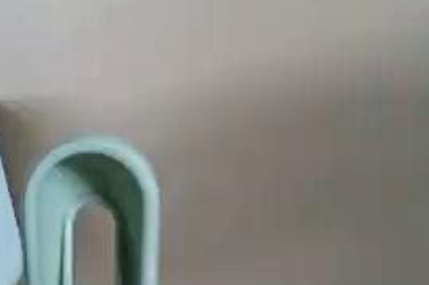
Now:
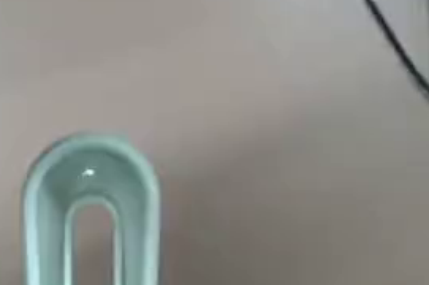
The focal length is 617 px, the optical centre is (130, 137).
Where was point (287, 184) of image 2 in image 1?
out of view
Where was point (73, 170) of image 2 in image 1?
moved
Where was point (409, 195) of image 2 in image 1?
out of view
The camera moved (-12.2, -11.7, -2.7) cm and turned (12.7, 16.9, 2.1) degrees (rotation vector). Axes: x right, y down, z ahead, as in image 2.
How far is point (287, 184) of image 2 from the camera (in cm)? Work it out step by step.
In image 1: out of view, so can't triangulate
Depth by eye ≈ 48.6 cm
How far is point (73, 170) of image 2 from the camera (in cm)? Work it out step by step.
In image 1: it moved, so can't triangulate
Depth by eye ≈ 14.3 cm
